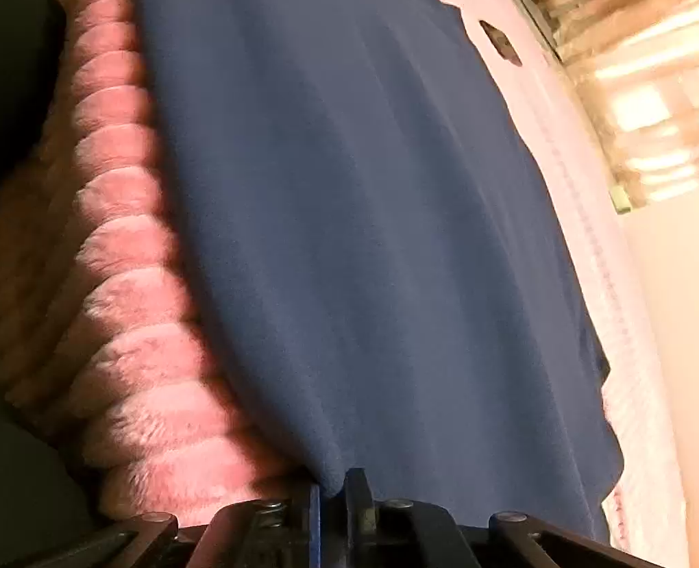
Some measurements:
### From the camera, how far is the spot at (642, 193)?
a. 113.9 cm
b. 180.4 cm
b

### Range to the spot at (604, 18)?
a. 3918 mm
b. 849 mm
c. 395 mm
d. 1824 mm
d

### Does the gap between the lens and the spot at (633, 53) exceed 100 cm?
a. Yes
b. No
a

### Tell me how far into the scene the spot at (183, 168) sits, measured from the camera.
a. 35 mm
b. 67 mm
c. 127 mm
c

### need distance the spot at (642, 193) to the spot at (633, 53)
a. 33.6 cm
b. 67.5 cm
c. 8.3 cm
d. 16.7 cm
b

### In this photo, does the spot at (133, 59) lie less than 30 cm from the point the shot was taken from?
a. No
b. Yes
b

